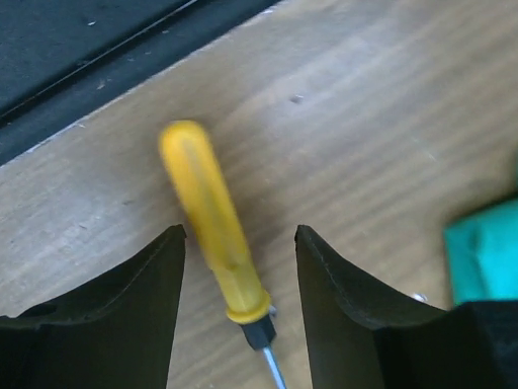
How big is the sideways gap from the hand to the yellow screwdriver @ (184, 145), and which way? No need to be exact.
From here, 2 centimeters left.

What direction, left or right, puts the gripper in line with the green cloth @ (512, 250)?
From what I can see, right.

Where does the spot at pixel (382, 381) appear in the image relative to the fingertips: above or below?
The spot at pixel (382, 381) appears below the fingertips in the image.

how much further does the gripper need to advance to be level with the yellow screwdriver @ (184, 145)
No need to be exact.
Looks like 2 centimeters.

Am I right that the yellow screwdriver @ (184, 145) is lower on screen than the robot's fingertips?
No.

